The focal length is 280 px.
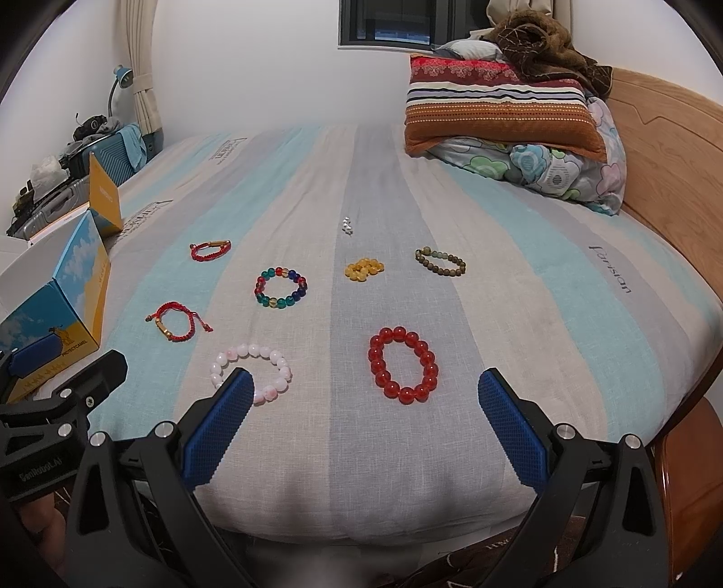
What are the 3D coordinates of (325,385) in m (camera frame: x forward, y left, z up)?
(0.230, 0.038, -0.079)

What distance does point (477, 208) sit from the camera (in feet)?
1.760

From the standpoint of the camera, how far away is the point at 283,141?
0.942 m

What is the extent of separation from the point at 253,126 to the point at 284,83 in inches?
10.25

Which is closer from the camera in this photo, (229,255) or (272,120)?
(229,255)

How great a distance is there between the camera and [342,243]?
397 mm

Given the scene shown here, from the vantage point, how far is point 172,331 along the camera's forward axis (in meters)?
0.258

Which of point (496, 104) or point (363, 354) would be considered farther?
point (496, 104)

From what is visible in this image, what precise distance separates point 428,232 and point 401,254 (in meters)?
0.087

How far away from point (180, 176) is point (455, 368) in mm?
1014

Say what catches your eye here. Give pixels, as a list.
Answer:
- pink bead bracelet (251, 372)
- red bead bracelet (403, 364)

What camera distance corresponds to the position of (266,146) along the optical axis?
35.75 inches

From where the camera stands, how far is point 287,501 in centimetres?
15.4

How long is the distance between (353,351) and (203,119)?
56.37 inches

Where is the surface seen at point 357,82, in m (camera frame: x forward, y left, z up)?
(0.982, 0.053, 0.949)

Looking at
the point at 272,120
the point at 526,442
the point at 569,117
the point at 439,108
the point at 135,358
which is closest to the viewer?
the point at 526,442

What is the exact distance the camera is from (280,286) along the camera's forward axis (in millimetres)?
321

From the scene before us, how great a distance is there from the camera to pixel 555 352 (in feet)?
0.837
